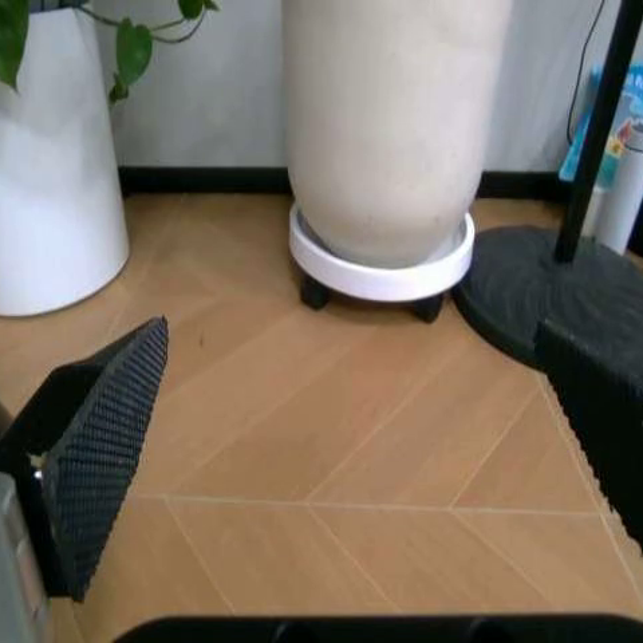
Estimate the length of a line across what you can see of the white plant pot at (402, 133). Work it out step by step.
Actual size ≈ 35.1 cm
Edge pixels: (288, 133), (488, 133)
Apparent size = 488 − 288 = 200 px
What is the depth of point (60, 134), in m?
0.789
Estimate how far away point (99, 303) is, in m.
0.926
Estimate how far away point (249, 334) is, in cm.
85.4
